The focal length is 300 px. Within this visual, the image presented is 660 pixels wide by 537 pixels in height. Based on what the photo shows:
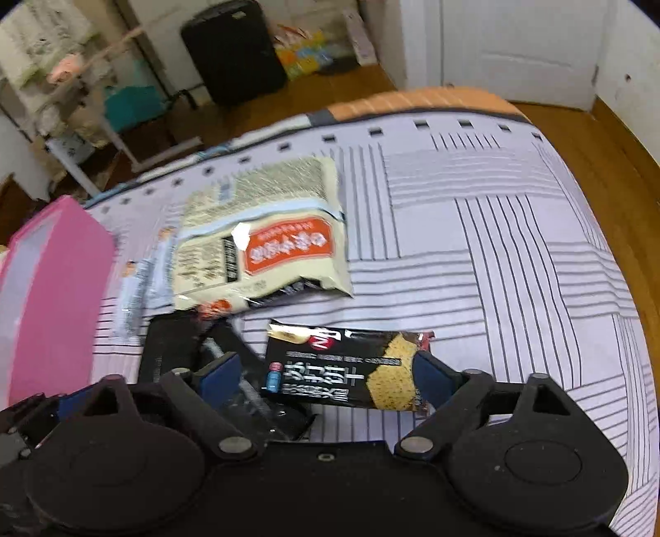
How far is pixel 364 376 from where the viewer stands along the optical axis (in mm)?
195

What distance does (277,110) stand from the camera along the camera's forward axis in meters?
1.201

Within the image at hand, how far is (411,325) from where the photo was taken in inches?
8.63

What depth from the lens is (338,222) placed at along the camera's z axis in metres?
0.257

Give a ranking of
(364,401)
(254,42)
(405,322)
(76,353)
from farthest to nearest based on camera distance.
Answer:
(254,42)
(76,353)
(405,322)
(364,401)

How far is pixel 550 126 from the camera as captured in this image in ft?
2.927

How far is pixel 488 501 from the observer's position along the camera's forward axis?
37 millimetres

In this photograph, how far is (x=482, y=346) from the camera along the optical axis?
199 millimetres

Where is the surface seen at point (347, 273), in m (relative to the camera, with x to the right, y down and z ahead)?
(0.018, -0.010, 0.242)

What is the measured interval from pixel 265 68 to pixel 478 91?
1.204 metres

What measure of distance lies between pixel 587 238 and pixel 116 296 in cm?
51.6

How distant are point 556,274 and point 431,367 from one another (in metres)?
0.185

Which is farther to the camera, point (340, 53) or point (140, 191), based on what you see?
point (340, 53)

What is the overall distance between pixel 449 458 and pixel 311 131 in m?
0.386

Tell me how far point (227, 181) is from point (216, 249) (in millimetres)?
75

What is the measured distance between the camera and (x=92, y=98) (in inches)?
32.01

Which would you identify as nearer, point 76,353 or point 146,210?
point 76,353

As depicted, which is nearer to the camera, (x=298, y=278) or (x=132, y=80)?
(x=298, y=278)

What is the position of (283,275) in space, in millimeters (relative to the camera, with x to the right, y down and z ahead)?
(-30, -8, 227)

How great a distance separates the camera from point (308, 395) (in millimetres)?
192

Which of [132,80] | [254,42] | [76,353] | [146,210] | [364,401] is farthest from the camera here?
[132,80]

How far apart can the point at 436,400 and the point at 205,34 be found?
149.8 cm

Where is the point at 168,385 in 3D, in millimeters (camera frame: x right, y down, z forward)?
(-47, 30, 82)
